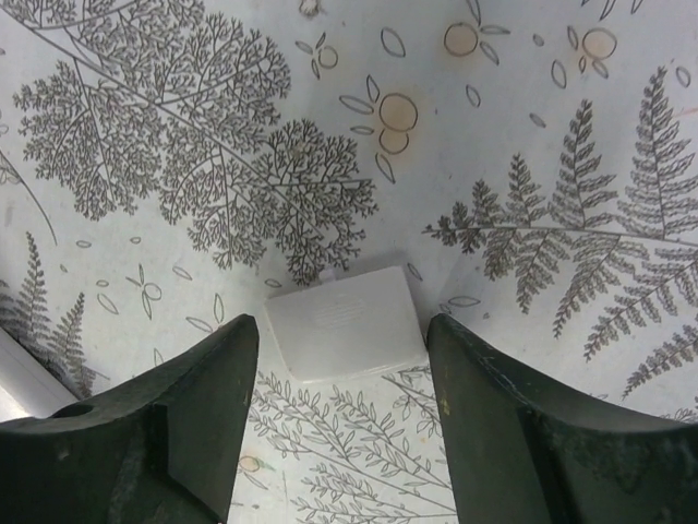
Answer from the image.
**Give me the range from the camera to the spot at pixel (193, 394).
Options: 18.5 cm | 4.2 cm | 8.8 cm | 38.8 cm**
8.8 cm

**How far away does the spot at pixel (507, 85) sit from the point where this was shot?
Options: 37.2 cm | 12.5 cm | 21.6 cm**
12.5 cm

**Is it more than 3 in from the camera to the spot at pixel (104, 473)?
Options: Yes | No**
No

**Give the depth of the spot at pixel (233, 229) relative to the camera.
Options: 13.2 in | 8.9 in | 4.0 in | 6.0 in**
6.0 in

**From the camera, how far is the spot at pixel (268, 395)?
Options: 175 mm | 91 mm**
175 mm

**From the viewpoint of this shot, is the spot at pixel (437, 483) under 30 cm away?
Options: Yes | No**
Yes

